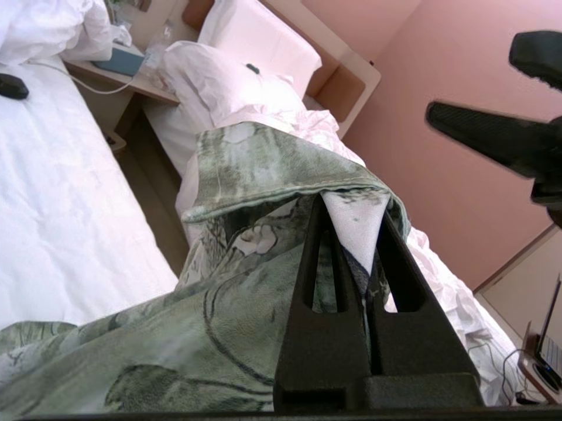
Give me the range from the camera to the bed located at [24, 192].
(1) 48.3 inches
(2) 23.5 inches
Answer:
(2)
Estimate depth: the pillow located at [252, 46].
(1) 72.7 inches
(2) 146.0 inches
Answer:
(1)
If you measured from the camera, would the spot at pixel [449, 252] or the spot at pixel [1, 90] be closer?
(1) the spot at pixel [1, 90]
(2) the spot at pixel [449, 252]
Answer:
(1)
